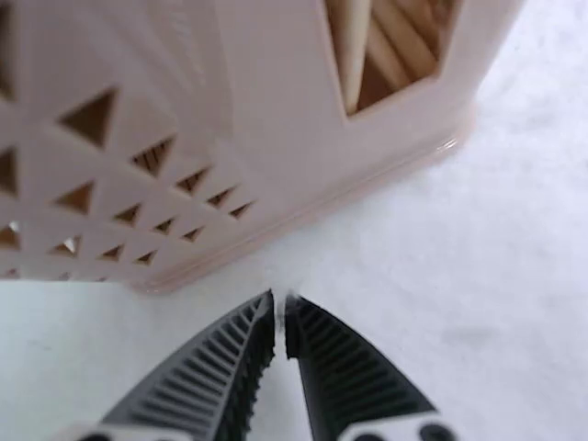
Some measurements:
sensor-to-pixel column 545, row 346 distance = 14.1 centimeters
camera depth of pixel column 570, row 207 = 14.6 centimeters
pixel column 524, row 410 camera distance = 14.0 centimeters
